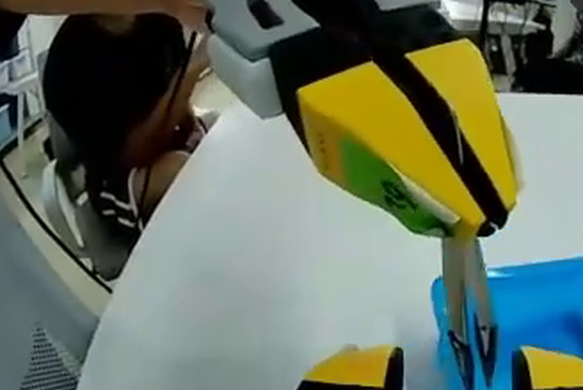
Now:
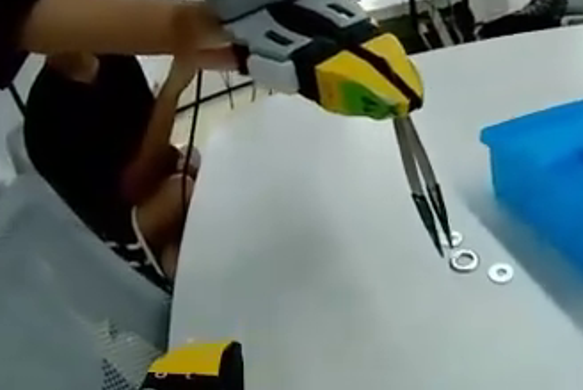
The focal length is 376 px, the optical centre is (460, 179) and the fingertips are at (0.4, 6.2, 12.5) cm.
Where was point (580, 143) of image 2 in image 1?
[570, 305]
